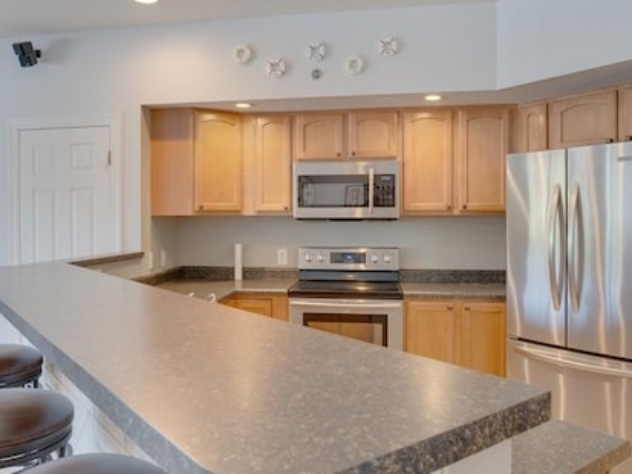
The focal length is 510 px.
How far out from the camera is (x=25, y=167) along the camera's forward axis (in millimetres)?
3669

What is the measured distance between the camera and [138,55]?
11.7 ft

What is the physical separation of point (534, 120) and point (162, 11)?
260cm

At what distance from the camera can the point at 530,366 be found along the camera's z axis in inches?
125

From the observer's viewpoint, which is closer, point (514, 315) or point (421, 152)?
point (514, 315)

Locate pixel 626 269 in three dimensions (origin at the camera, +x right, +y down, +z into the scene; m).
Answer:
(1.55, 0.16, 2.73)

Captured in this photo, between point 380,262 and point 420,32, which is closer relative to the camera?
point 420,32

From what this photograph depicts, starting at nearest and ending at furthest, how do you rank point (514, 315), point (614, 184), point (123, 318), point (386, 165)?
point (123, 318) → point (614, 184) → point (514, 315) → point (386, 165)

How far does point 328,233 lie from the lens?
14.1 ft

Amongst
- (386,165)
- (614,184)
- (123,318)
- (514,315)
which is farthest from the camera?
(386,165)

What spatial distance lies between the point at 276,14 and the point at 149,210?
1.66 metres

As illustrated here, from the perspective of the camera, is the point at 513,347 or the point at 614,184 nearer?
the point at 614,184

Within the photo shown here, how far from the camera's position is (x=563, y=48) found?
3.04 meters

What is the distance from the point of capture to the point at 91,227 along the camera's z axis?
144 inches

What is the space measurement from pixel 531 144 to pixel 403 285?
4.44ft

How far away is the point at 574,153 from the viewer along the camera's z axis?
290 cm

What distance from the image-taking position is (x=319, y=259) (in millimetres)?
4235

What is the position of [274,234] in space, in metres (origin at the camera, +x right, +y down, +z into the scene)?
(-0.36, -0.02, 4.37)

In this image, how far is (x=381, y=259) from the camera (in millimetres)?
4204

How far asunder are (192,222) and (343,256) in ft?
4.40

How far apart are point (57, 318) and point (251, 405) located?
0.80 m

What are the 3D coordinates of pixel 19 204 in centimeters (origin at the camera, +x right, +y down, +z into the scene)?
(-224, -25, 368)

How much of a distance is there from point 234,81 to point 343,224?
4.83 ft
